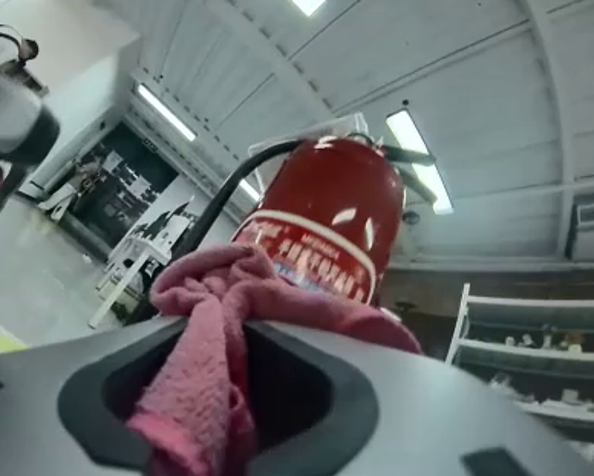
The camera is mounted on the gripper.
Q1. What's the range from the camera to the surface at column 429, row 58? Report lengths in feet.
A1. Roughly 5.1 ft.

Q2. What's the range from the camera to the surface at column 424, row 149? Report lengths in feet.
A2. Roughly 6.3 ft.

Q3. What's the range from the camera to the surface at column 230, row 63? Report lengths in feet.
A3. Roughly 7.3 ft.

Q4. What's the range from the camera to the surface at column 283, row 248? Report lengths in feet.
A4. Roughly 0.5 ft.

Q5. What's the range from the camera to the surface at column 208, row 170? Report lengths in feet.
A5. Roughly 14.3 ft.

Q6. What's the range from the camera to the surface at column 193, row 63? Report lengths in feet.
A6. Roughly 7.7 ft.

